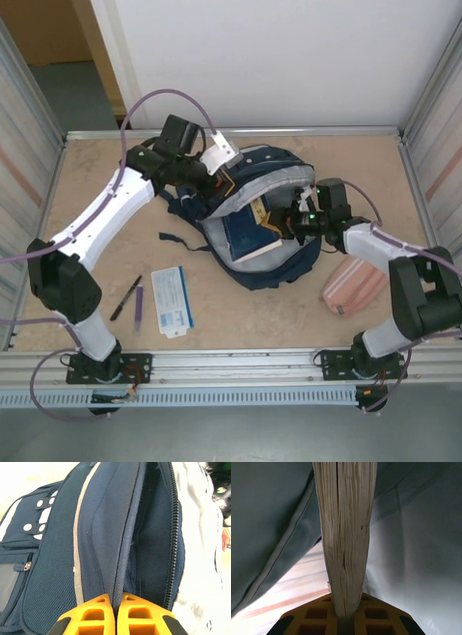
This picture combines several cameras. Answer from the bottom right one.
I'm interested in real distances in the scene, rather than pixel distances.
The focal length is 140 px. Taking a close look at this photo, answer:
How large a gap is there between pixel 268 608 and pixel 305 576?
23.5 cm

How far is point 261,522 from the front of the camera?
13.0 cm

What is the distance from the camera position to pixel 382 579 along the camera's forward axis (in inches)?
11.03

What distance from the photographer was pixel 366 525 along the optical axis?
6.3 centimetres

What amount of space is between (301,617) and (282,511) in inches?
4.09

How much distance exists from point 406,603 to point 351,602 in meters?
0.201

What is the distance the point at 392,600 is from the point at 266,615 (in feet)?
2.297

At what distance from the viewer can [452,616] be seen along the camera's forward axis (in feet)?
0.531

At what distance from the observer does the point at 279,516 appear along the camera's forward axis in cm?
13.4

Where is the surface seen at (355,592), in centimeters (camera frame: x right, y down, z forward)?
(0.5, 2.1, 6.6)

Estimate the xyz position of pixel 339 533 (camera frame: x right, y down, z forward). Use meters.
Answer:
(-0.002, -0.006, 0.060)

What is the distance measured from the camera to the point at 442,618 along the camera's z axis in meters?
0.175

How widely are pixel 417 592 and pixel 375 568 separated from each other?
0.102 m

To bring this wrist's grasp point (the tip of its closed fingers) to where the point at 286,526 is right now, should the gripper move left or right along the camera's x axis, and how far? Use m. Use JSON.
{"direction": "left", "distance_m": 0.059}

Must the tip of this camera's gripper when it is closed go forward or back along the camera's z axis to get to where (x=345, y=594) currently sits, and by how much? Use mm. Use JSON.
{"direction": "back", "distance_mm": 29}

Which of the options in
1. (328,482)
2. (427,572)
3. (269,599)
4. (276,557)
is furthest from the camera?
(269,599)

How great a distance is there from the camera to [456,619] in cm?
15.9

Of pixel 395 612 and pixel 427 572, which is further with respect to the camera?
pixel 427 572

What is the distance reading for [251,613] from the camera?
0.675 metres

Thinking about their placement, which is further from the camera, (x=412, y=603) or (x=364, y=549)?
(x=412, y=603)

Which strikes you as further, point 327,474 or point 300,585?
point 300,585

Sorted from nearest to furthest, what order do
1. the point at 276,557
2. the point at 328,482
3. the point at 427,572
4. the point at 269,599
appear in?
the point at 328,482 < the point at 276,557 < the point at 427,572 < the point at 269,599

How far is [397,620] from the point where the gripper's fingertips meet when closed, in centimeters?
4.0

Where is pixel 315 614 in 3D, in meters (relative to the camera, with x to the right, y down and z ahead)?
(-0.015, 0.035, 0.073)

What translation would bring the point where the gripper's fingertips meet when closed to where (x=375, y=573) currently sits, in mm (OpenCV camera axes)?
(61, 21, 209)

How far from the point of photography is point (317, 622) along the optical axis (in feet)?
0.203
